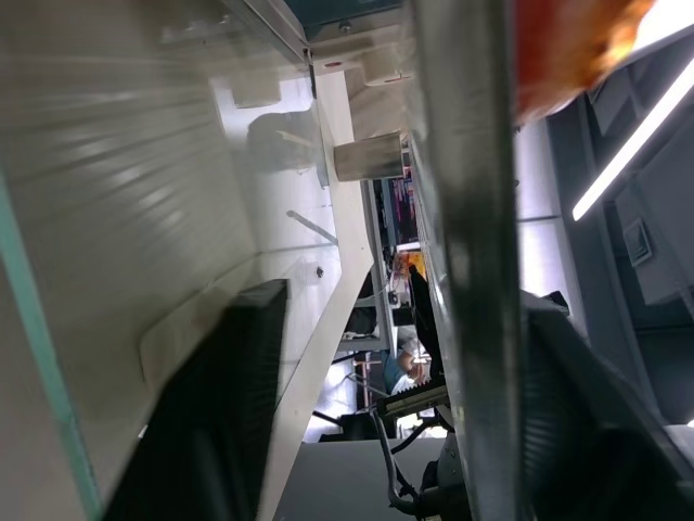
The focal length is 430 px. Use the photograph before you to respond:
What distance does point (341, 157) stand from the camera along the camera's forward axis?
49.4 centimetres

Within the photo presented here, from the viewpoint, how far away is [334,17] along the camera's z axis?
28.1cm

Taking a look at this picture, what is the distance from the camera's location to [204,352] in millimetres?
72

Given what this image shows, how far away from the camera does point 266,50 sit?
22.2cm

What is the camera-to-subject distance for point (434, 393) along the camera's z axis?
23.0 cm
